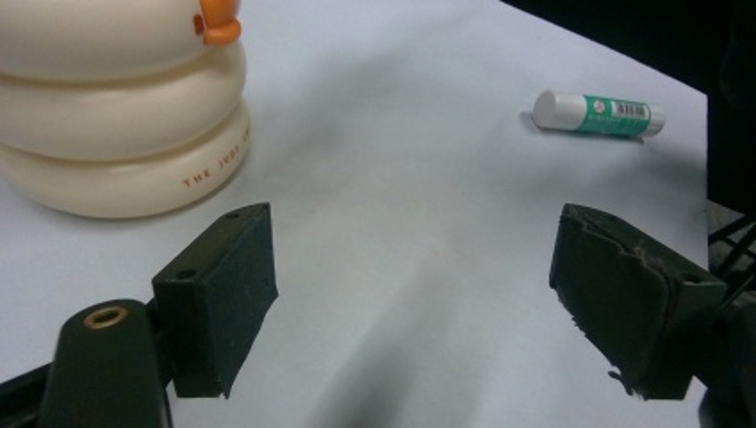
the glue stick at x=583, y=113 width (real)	26 millimetres.
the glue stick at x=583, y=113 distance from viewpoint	269 millimetres.
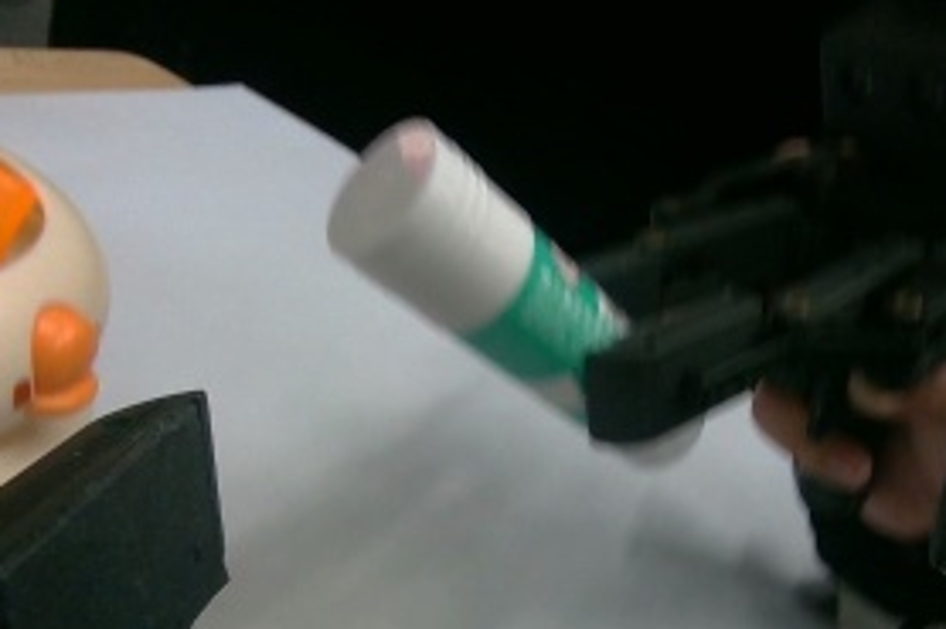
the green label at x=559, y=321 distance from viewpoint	136 millimetres.
